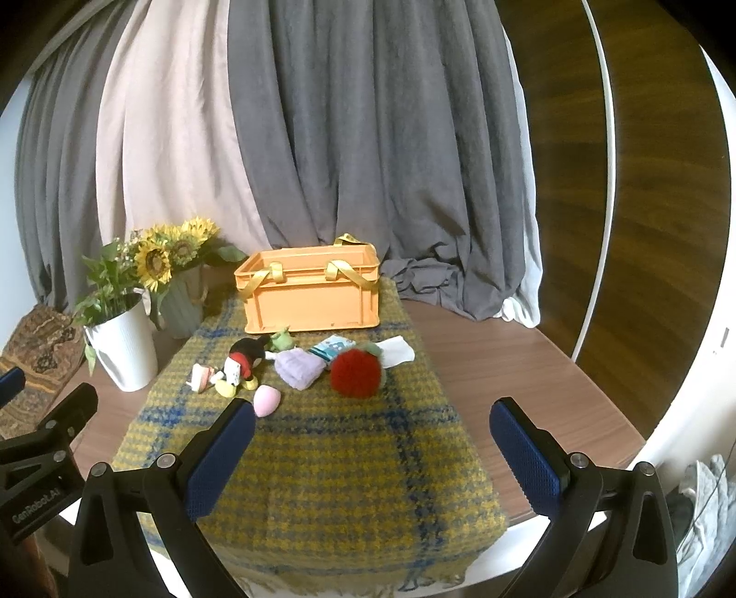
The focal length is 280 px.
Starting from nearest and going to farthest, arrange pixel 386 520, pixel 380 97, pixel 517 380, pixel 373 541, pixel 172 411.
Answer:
pixel 373 541 → pixel 386 520 → pixel 172 411 → pixel 517 380 → pixel 380 97

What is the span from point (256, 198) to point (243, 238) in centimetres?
11.3

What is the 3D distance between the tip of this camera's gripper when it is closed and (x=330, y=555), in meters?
0.215

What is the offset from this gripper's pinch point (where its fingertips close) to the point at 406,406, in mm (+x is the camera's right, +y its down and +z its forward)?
(49, 94, 264)

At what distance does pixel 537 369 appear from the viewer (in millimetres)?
467

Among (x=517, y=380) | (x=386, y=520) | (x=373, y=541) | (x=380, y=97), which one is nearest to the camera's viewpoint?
(x=373, y=541)

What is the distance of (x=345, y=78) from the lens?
463mm

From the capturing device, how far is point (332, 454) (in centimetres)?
31.7

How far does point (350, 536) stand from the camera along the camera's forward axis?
22.1 centimetres

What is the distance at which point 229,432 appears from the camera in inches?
3.18

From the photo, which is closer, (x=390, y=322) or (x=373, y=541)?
(x=373, y=541)

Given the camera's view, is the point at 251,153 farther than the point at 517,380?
Yes

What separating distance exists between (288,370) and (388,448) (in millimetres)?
191

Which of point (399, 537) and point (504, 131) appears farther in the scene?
point (504, 131)

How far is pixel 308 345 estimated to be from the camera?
0.538 meters

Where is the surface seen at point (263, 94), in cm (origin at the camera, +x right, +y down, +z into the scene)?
(-24.2, -49.7, 45.3)

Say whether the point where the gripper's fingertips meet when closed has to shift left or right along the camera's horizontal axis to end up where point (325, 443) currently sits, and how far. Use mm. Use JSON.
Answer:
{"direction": "left", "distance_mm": 61}

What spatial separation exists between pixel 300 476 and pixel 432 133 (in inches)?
25.80

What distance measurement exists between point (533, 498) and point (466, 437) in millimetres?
302

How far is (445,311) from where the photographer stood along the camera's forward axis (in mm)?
684

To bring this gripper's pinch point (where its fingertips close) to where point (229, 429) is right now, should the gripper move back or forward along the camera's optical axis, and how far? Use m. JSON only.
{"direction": "back", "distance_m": 0.048}

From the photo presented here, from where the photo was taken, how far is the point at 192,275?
520 millimetres

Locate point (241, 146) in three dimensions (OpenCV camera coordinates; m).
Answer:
(-0.325, -0.424, 0.554)

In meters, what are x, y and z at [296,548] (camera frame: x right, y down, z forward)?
(-0.076, 0.230, 0.203)

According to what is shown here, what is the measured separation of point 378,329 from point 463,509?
0.405 m

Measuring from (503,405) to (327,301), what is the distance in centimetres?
49.4

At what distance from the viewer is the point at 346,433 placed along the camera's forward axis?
13.74 inches
